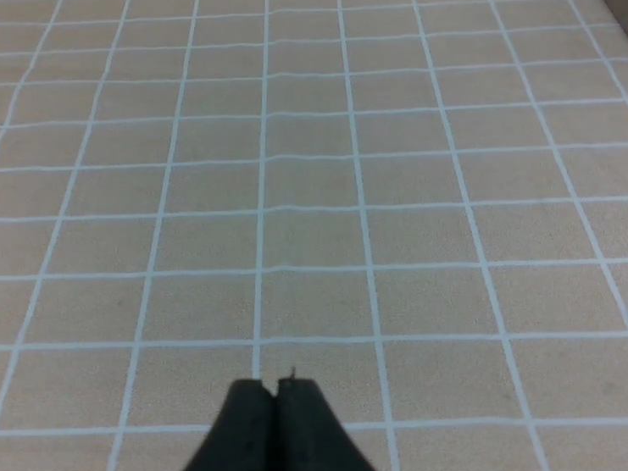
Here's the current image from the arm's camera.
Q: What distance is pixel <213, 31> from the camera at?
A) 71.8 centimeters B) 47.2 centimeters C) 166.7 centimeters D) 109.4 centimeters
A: B) 47.2 centimeters
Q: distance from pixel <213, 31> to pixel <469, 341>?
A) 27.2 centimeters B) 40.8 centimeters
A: A) 27.2 centimeters
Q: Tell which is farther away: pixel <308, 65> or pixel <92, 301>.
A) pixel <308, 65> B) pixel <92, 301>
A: A) pixel <308, 65>
